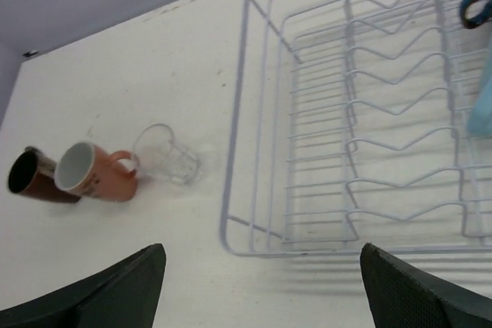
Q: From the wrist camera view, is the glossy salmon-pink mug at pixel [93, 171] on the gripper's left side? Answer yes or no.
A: Yes
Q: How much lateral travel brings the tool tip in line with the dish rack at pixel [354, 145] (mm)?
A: 98 to the right
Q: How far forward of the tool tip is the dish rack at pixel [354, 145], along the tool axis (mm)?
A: 203
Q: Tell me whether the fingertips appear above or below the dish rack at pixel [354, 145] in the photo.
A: Below
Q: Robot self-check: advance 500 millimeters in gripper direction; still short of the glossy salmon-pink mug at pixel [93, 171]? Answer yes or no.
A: No
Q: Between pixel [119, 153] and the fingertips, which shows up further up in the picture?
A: Pixel [119, 153]
